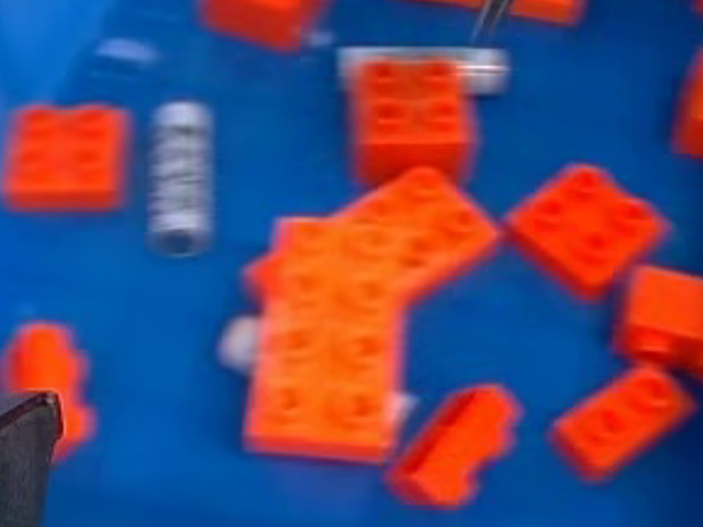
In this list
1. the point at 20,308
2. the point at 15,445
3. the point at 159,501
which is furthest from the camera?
the point at 20,308

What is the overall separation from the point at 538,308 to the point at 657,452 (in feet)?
0.154

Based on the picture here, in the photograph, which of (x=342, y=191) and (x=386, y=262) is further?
(x=342, y=191)

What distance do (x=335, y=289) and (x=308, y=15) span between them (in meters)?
0.112

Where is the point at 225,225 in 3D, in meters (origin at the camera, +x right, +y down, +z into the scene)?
(-0.034, -0.010, 0.263)

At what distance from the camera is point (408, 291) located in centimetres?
24.5

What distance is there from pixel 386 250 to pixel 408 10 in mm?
109

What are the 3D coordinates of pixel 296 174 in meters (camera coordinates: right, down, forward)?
(-0.016, -0.025, 0.275)

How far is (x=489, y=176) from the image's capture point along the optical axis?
0.277 m

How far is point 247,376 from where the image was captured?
0.776ft

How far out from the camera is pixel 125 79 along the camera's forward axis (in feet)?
0.960

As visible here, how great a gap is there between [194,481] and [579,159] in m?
0.144

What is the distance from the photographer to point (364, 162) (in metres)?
0.267

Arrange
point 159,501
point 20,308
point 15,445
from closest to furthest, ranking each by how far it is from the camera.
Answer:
1. point 15,445
2. point 159,501
3. point 20,308

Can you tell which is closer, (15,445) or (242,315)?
(15,445)

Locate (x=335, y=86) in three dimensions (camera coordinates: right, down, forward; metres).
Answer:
(-0.005, -0.053, 0.296)

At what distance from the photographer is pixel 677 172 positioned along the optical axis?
11.06 inches

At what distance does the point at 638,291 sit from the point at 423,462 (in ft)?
0.231

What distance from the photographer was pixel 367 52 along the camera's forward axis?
0.288 metres

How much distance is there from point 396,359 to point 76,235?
0.304 feet

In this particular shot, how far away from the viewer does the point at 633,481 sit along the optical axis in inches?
8.81

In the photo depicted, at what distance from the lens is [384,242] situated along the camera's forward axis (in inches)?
9.58

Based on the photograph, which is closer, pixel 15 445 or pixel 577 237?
pixel 15 445
